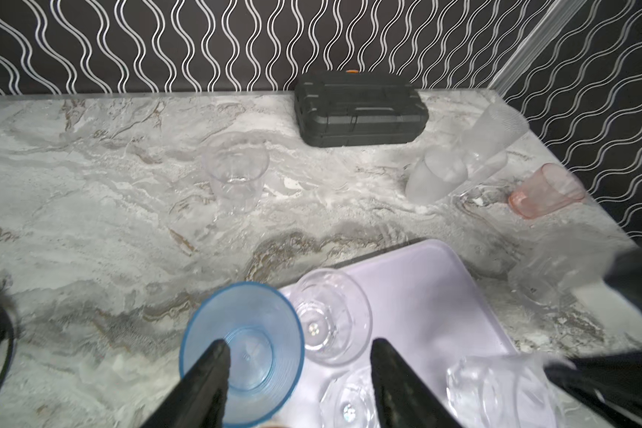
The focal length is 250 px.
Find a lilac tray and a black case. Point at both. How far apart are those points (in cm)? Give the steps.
Lilac tray: at (432, 314), depth ~ 34.8 cm
Black case: at (353, 109), depth ~ 44.2 cm
Difference in the image plane ~ 31.6 cm
Depth difference = 44.2 - 34.8 = 9.4 cm
Distance = sqrt(difference in the image plane**2 + depth difference**2) = sqrt(31.6**2 + 9.4**2) = 33.0 cm
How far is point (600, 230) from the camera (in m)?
0.49
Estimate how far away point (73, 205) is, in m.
0.34
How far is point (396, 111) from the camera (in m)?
0.46
